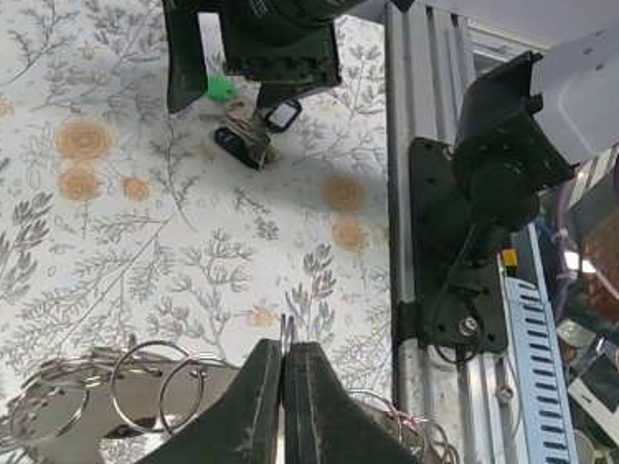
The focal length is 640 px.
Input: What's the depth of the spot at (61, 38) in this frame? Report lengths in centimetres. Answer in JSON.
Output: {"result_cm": 52.9}
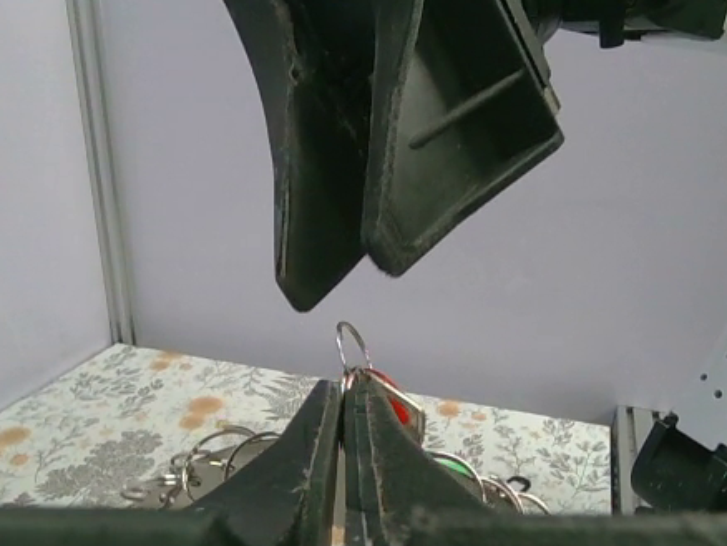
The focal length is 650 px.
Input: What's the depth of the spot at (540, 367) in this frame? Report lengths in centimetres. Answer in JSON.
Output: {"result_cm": 82.9}
